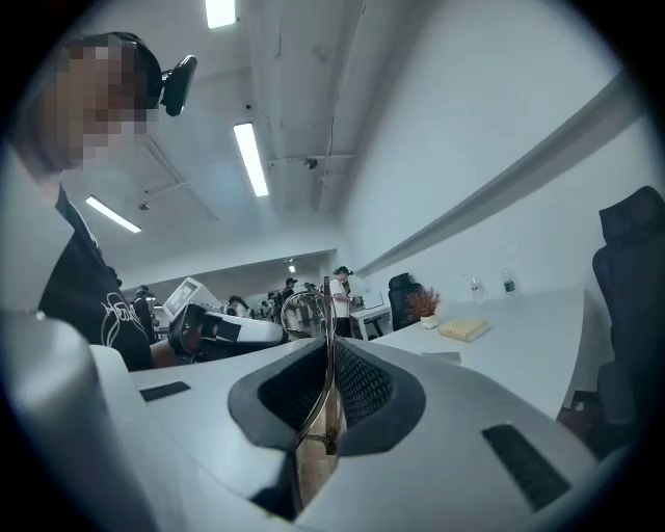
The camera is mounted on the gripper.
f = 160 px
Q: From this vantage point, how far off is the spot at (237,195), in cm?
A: 266.6 centimetres
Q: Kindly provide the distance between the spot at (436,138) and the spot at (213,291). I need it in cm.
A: 526.7 centimetres
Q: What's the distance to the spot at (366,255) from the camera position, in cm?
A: 255.5 centimetres
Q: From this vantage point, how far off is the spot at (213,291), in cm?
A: 373.4 centimetres
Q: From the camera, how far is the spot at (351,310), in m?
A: 2.705 metres
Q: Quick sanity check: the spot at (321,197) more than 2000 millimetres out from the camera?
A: Yes
